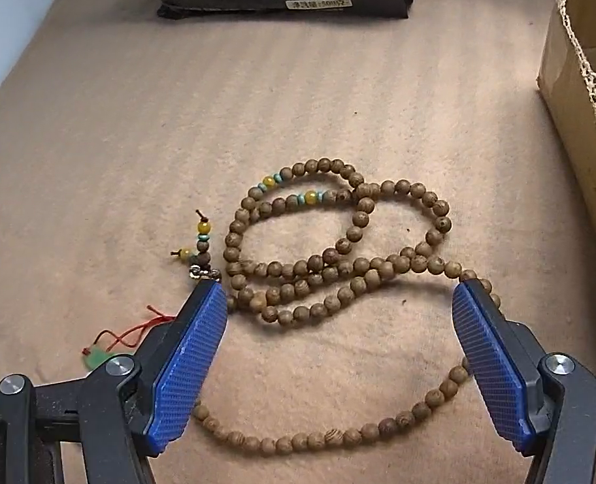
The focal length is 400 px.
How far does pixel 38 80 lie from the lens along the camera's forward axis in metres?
0.336

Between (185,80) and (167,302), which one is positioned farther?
(185,80)

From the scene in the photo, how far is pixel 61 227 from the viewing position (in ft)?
0.753

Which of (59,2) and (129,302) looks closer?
(129,302)

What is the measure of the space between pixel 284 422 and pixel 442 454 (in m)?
0.060

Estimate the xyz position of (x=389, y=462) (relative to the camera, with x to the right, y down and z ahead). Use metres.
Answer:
(0.030, 0.082, 0.128)

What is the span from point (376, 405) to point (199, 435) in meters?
0.074

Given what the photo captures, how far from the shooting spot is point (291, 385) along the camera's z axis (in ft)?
0.497

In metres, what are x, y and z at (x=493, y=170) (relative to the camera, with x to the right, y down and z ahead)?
(0.086, -0.030, 0.160)

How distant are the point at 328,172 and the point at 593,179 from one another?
0.381ft

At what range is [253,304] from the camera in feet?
0.530

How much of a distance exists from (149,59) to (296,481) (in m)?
0.297

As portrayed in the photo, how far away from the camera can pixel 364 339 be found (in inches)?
5.92

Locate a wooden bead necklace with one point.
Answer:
[400,190]

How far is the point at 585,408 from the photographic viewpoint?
58 millimetres

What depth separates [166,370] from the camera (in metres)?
0.082

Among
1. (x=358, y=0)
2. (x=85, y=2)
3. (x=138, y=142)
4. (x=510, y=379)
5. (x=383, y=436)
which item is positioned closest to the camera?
(x=510, y=379)

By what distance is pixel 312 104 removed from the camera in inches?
8.17
